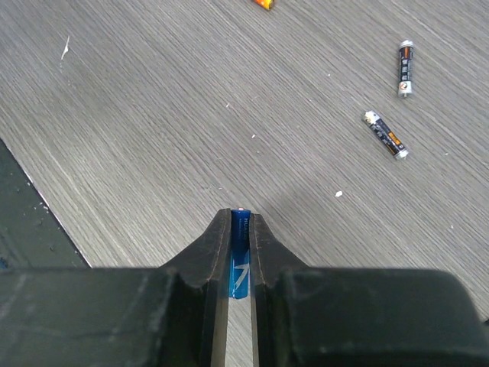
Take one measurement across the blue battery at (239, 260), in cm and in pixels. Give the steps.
True size ≈ 4.4 cm
Edge pixels: (238, 298), (242, 209)
Size in the image = √((242 − 238)² + (298 − 209)²) = 89 px
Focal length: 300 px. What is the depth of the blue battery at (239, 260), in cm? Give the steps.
Distance from the camera = focal length × true size ÷ size in the image = 300 × 4.4 ÷ 89 = 14.8 cm
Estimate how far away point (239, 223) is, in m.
0.14
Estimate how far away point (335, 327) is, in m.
0.03
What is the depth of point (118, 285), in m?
0.03
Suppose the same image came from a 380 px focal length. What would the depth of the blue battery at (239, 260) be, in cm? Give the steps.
Distance from the camera = focal length × true size ÷ size in the image = 380 × 4.4 ÷ 89 = 18.8 cm
